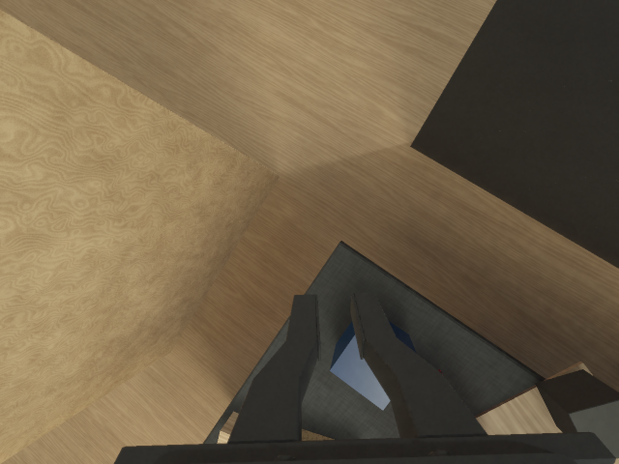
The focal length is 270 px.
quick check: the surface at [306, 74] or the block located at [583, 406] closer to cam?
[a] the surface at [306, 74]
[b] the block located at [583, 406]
[b]
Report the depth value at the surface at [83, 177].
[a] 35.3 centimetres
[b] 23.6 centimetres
[a]
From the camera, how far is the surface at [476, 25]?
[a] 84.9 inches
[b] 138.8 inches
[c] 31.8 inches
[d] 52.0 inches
[c]
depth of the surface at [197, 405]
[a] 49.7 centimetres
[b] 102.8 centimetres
[b]
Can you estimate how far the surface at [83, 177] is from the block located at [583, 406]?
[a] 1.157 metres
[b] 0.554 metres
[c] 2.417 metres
[b]
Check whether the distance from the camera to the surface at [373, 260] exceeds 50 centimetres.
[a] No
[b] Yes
[b]
